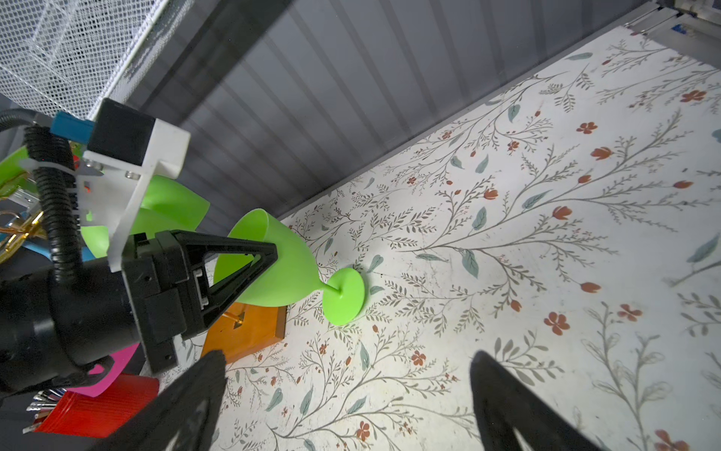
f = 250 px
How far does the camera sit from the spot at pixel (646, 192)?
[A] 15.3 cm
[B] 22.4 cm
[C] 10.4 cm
[B]
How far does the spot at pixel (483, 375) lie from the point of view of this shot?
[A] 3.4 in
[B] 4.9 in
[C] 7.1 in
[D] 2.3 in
[A]
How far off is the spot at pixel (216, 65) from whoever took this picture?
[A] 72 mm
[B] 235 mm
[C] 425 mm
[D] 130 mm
[C]
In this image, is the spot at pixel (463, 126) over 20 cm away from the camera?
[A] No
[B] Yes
[B]
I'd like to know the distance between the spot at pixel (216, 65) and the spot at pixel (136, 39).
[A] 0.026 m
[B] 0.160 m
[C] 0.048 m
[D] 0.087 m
[B]
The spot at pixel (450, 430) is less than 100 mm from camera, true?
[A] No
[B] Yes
[A]
